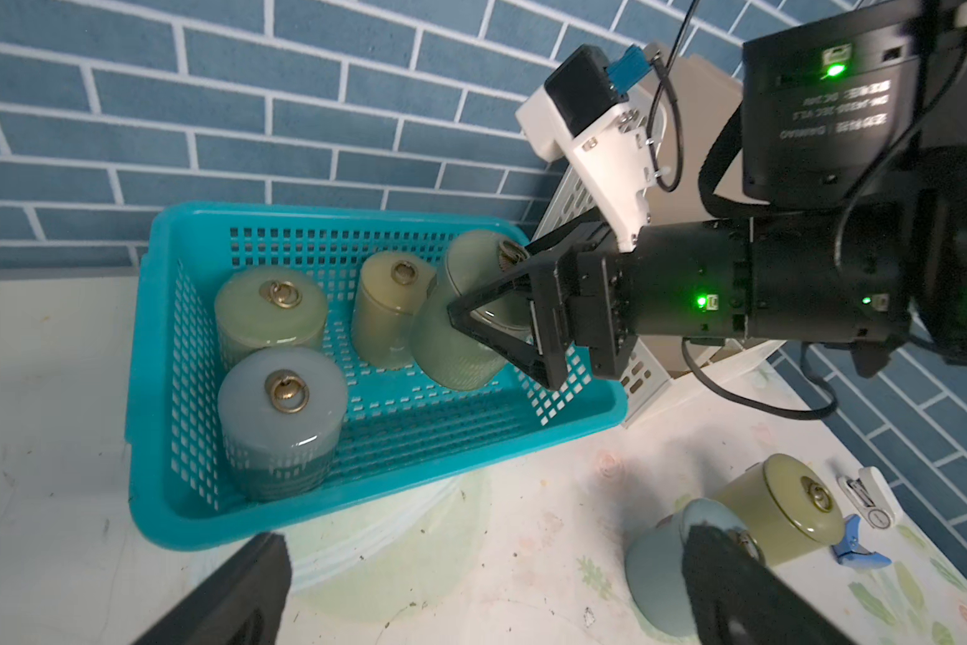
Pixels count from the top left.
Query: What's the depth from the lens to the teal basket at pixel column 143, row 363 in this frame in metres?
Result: Roughly 0.252 m
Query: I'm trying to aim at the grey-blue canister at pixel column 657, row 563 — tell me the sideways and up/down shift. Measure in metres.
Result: Right 0.143 m / down 0.252 m
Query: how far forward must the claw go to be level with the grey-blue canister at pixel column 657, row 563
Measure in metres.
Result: Roughly 0.154 m
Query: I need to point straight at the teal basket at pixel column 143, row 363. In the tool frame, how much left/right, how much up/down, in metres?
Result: Left 0.207 m / down 0.059 m
